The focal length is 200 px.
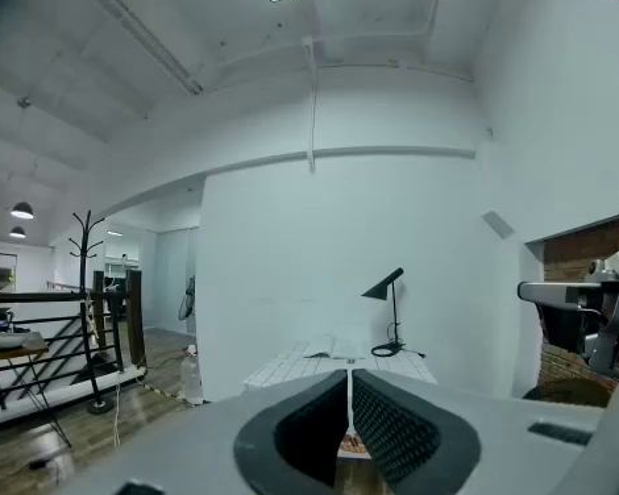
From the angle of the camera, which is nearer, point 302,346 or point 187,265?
point 302,346

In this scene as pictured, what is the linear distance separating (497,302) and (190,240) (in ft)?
16.501

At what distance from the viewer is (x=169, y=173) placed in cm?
194.7

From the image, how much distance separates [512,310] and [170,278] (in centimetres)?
563.1

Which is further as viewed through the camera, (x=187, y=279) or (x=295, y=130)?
(x=187, y=279)

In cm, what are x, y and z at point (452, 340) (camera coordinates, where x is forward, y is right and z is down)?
(100.0, 92.6, 59.9)

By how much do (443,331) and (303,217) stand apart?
1.245m

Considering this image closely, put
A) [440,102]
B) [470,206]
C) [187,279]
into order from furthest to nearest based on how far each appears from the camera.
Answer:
[187,279] → [440,102] → [470,206]

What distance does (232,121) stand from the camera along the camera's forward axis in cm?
179.3

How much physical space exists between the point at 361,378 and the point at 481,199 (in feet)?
5.291

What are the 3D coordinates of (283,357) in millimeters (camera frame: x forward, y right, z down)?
(1004, -158, 600)

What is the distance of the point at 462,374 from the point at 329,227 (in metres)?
1.400

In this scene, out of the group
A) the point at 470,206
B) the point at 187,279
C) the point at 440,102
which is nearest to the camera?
the point at 470,206

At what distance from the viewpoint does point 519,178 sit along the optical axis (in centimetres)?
85.2

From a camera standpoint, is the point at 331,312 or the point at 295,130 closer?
the point at 331,312

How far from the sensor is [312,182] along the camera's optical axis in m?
1.473

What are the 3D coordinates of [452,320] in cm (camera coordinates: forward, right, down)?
(102.7, 92.3, 46.5)

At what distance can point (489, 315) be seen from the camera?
94.9 centimetres

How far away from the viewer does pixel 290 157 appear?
154.3 centimetres

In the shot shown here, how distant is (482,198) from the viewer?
1.095m

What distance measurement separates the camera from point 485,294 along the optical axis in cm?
98.5

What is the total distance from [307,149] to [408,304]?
1.336 meters

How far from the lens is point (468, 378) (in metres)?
0.903
